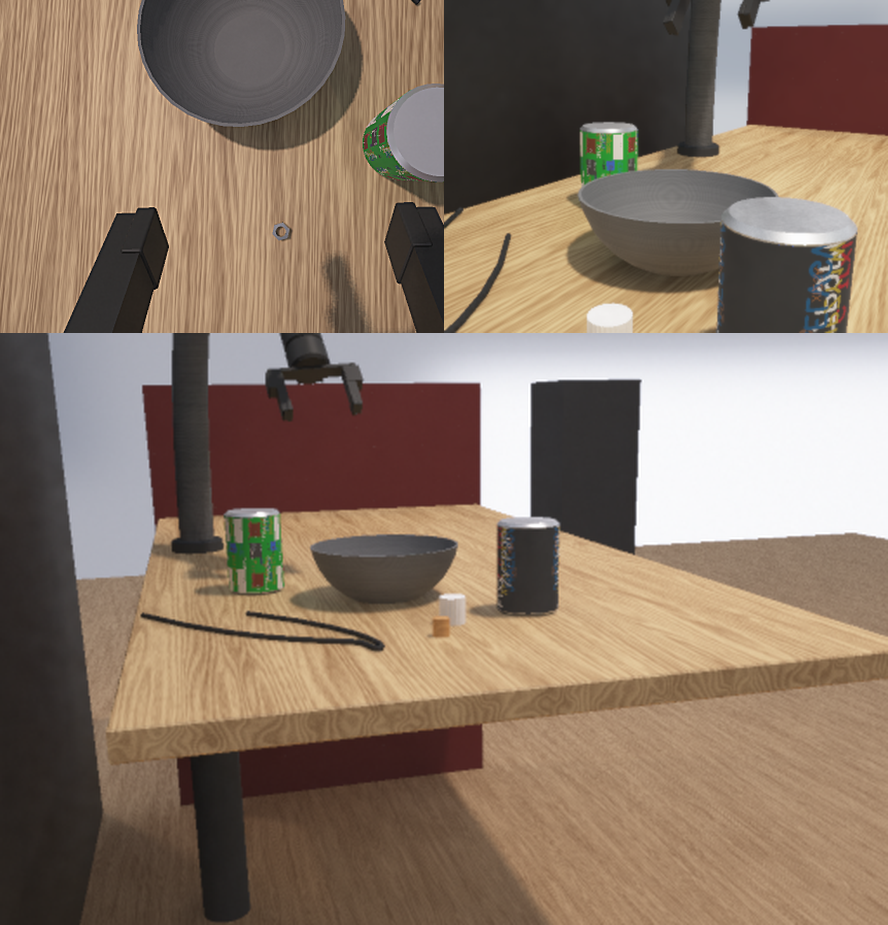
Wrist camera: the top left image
Of the nut at [280, 236] and the surface at [52, 100], which sits deeper in the scene? -> surface at [52, 100]
What depth does the camera see the can at [428, 135] at? Report lengths in inches. -> 9.1
How far off is the can at [428, 135] from the surface at [52, 100]? Report lengths in inches. -> 15.5
From where this photo was taken, how far away is the bowl at [241, 25]? Report lengths in inches. -> 14.7
Can you tell how far the surface at [98, 120] is from the camera? Report lengths in inches. -> 16.2
